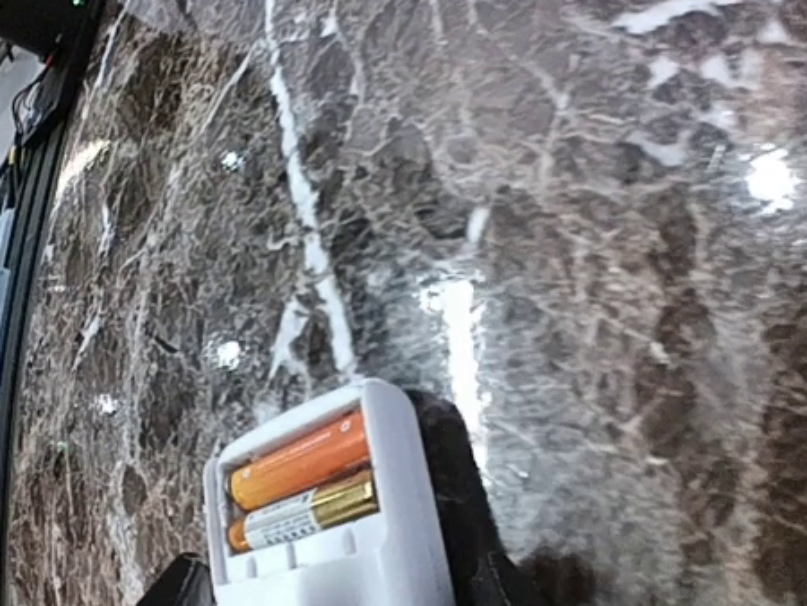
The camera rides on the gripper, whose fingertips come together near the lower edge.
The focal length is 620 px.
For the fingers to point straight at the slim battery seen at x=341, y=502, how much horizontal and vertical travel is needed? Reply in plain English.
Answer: 0.000 metres left and 0.005 metres up in the gripper's own frame.
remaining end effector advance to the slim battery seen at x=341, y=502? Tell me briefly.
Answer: Approx. 0.015 metres.
